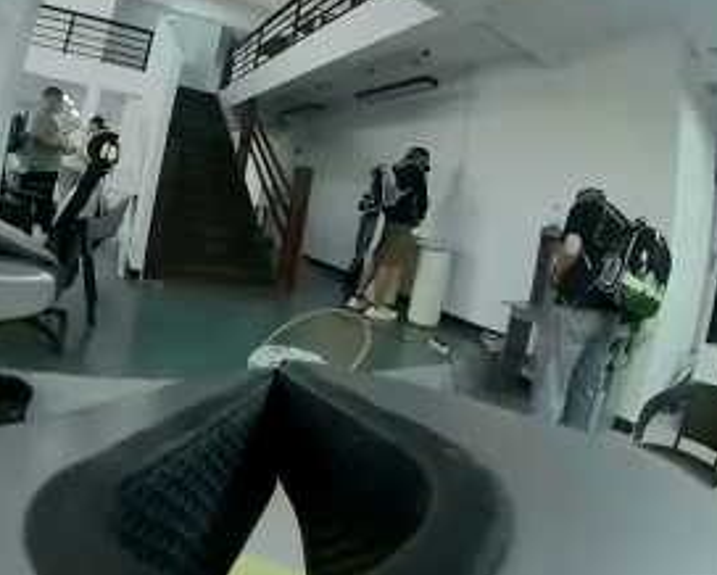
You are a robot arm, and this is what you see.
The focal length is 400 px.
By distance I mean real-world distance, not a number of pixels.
Question: Tell me the distance between point (246,283) and point (575,183). Tell me briefly.
Answer: Between point (246,283) and point (575,183), the distance is 10.0 feet.

Question: I need to know: is point (575,183) over 7 feet from the camera?
Answer: Yes.

Question: Taking 20 feet as the threshold, is point (494,294) beyond it from the camera?
Answer: No.

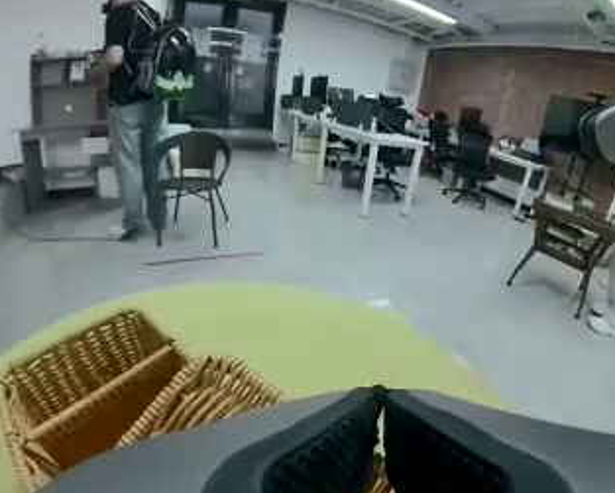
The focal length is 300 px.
Question: Tell me the distance between point (289,160) and the person at (132,97). Use a full sentence.
Answer: Between point (289,160) and the person at (132,97), the distance is 10.2 feet.

Question: I need to know: is point (138,61) over 10 feet from the camera?
Answer: No.

Question: Taking 26 feet as the threshold, is point (289,160) beyond it from the camera?
Answer: No.

